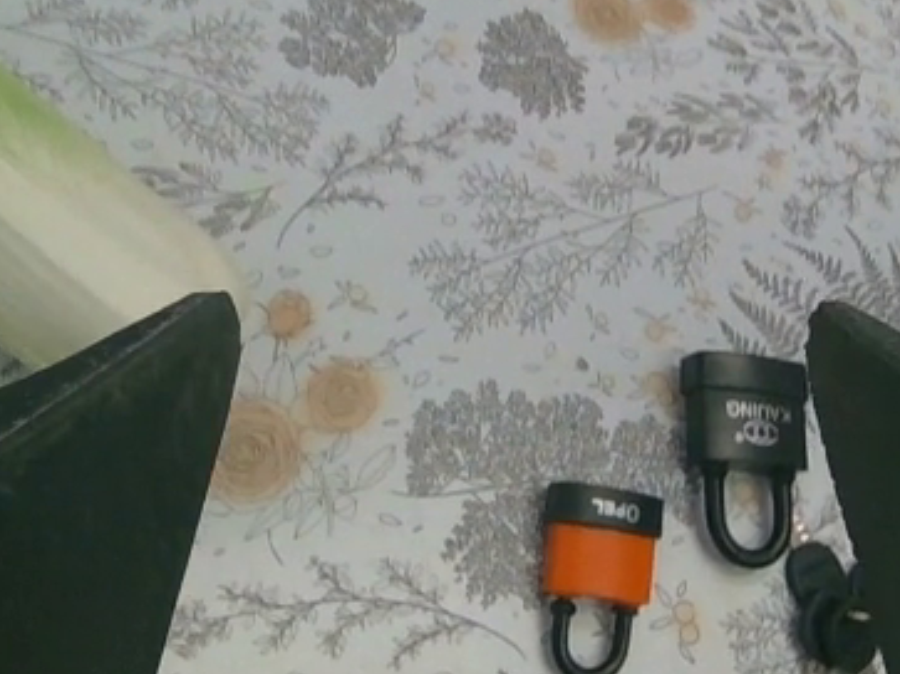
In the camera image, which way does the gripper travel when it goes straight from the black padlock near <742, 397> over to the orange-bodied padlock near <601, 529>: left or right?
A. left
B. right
A. left
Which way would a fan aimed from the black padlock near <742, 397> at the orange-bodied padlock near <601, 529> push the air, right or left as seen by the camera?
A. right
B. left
B. left
